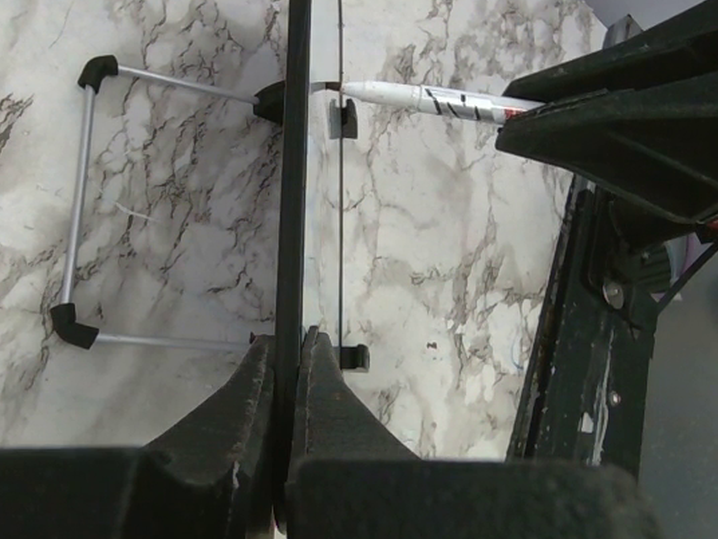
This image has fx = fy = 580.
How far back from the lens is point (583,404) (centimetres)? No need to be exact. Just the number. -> 49
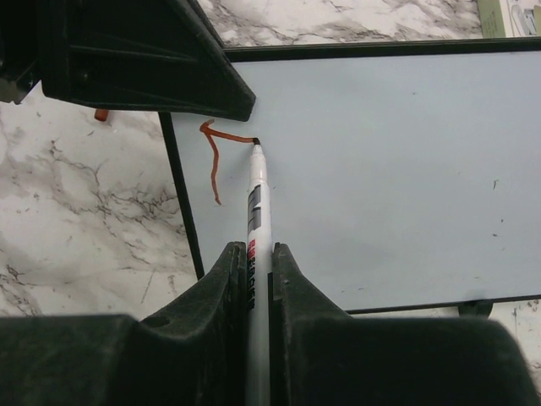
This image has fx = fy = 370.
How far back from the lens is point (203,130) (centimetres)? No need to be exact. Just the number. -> 20
